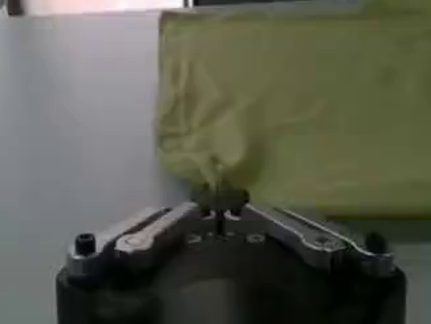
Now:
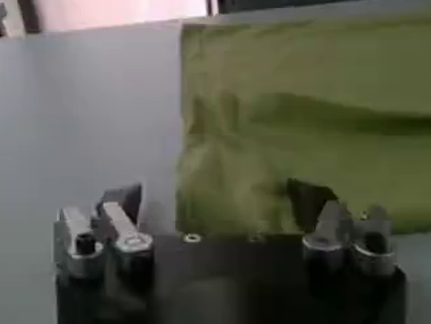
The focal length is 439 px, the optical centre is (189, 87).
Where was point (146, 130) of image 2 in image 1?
[131, 81]
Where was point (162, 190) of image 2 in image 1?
[142, 113]
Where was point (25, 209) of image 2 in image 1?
[47, 122]
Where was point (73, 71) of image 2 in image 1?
[73, 43]
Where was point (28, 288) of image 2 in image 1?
[56, 159]
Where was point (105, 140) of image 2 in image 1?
[101, 86]
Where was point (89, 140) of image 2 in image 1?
[89, 86]
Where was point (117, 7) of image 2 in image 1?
[99, 5]
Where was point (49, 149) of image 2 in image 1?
[60, 90]
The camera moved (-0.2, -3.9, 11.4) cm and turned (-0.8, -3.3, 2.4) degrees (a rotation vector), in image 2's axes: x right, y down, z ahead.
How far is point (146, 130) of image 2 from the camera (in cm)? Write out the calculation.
Match in image 1: (131, 81)
Lens distortion: small
Corrected for the turn = (131, 81) rotated by (0.8, 3.3, -2.4) degrees = (156, 77)
Parallax in y = 77 - 130 = -53 px
Pixels from centre = 77 - 87 = -10 px
Depth = (focal length * move down - pixels from centre * move ahead) / parallax = (439 * (-3.9) - (-10) * 11.4) / (-53) = (-1712.1 - (-114)) / (-53) = -1598.1 / (-53) = 30.2 cm
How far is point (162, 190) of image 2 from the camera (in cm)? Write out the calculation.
Match in image 1: (142, 113)
Lens distortion: small
Corrected for the turn = (142, 113) rotated by (0.8, 3.3, -2.4) degrees = (168, 108)
Parallax in y = 108 - 190 = -82 px
Pixels from centre = 108 - 87 = 21 px
Depth = (focal length * move down - pixels from centre * move ahead) / parallax = (439 * (-3.9) - 21 * 11.4) / (-82) = (-1712.1 - 239.4) / (-82) = -1951.5 / (-82) = 23.8 cm
